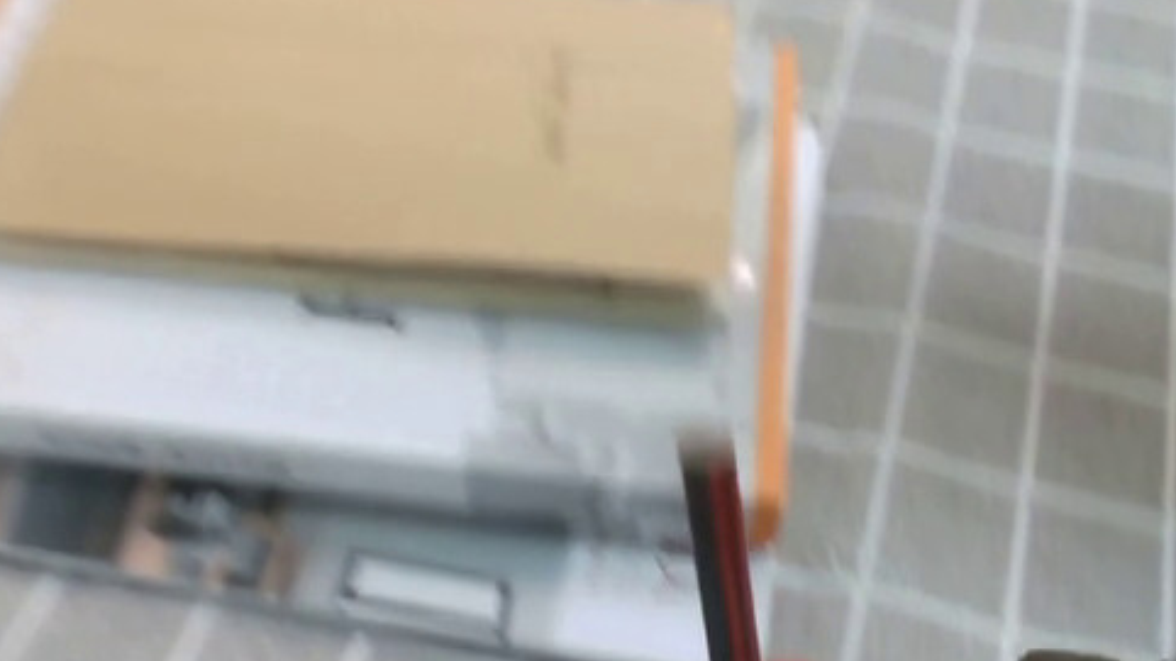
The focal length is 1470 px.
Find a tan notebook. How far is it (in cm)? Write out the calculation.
Pixel: (211, 106)
Endpoints: (11, 93), (732, 132)
Size in pixels = sqrt((732 - 11)**2 + (132 - 93)**2) = 722 px
Real size ~ 20.7 cm
Depth = focal length * real size / size in pixels = 1470 * 20.7 / 722 = 42.1 cm
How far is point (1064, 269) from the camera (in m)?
0.46
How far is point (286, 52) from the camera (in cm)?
44.3
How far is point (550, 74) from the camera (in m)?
0.45
